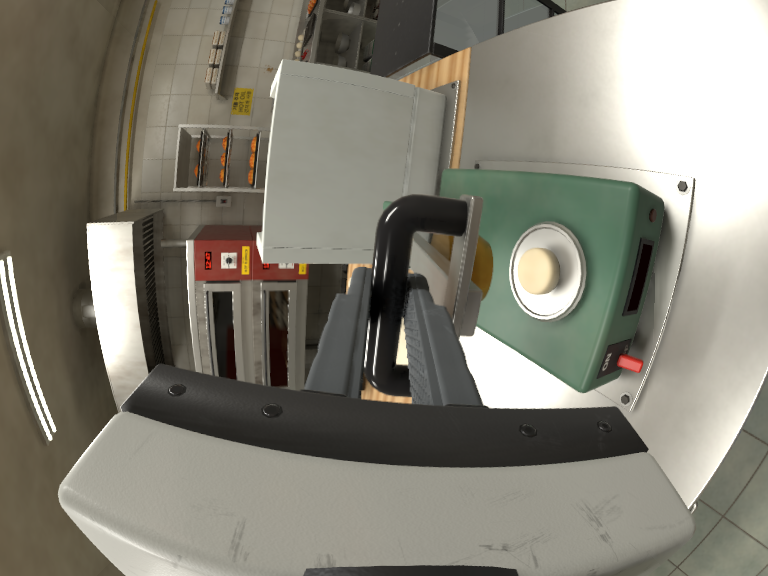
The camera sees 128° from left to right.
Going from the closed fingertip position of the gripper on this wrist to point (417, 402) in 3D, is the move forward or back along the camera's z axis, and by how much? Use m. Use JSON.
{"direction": "back", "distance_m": 0.093}

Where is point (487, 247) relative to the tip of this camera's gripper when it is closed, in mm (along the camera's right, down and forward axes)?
(84, -34, 69)

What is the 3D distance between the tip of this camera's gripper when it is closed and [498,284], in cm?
25.9

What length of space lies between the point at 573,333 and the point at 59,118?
3046 millimetres

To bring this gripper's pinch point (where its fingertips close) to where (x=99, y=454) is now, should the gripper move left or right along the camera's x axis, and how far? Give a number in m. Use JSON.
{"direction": "left", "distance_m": 0.056}

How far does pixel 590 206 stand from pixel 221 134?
3147 millimetres

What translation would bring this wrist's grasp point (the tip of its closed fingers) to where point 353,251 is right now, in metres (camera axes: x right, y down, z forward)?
(-0.062, -0.072, 0.464)

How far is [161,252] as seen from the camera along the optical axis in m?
2.705

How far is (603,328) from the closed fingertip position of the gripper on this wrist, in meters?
0.227

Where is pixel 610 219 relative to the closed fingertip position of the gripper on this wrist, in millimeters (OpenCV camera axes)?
(212, -65, 65)

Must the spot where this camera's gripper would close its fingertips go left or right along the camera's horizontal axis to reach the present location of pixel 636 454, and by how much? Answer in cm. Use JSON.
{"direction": "right", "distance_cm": 5.9}

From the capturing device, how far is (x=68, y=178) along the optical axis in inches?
70.87

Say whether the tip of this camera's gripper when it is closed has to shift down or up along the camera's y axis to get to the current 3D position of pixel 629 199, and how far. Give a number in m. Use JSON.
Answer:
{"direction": "up", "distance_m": 0.081}

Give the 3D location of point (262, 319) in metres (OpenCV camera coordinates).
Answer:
(-0.906, 0.235, 2.456)

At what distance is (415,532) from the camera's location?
0.045m

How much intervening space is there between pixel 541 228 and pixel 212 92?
126.08 inches

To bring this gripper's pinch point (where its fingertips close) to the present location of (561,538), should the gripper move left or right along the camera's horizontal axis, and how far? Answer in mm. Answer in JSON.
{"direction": "right", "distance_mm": 28}

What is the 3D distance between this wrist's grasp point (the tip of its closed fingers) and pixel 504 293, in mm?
254

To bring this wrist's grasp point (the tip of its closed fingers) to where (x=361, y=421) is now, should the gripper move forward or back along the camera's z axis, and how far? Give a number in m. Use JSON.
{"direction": "back", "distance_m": 0.138}

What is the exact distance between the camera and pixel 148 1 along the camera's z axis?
6.090 feet
